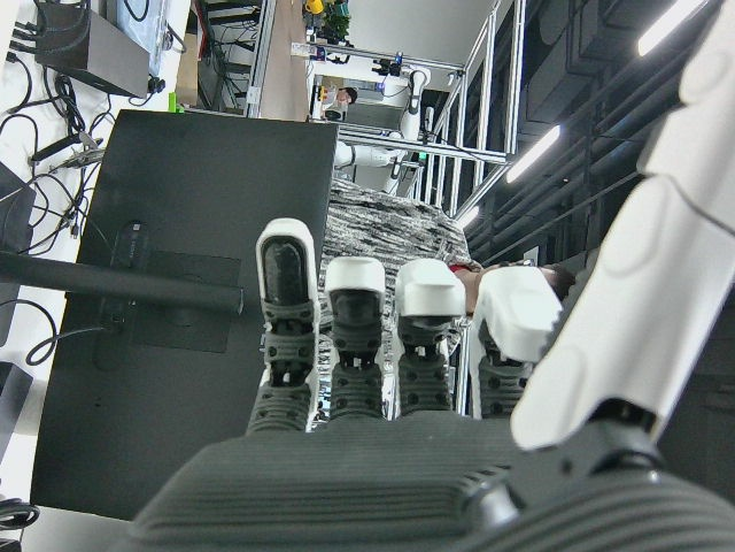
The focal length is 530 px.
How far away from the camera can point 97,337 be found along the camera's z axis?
0.669 m

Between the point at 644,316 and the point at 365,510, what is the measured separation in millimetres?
61

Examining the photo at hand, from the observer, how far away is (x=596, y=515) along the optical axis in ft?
0.257

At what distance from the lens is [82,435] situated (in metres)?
0.649

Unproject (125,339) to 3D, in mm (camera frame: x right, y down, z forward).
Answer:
(-305, 75, 667)

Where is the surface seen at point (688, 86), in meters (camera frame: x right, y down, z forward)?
(0.060, -0.036, 0.100)

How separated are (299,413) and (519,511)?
9.8 centimetres

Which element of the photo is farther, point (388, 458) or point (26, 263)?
point (26, 263)

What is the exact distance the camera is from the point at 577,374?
10.0 centimetres

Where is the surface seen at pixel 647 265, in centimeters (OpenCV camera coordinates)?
(5.0, -0.3, 9.6)

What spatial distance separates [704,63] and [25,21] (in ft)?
2.628

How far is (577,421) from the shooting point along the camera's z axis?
98mm

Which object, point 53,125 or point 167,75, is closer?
point 53,125

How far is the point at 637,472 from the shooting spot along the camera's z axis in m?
0.083

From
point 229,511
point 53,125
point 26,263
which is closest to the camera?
point 229,511

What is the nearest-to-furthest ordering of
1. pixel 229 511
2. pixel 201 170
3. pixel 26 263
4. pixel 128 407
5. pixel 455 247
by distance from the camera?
pixel 229 511 < pixel 26 263 < pixel 128 407 < pixel 201 170 < pixel 455 247

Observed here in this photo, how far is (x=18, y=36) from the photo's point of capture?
2.073 ft

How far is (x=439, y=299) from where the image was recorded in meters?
0.181

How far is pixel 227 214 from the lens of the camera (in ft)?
2.299

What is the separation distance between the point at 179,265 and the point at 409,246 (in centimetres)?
89.0

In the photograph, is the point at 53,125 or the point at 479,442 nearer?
the point at 479,442

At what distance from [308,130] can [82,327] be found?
15.33 inches

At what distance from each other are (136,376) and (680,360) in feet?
2.188
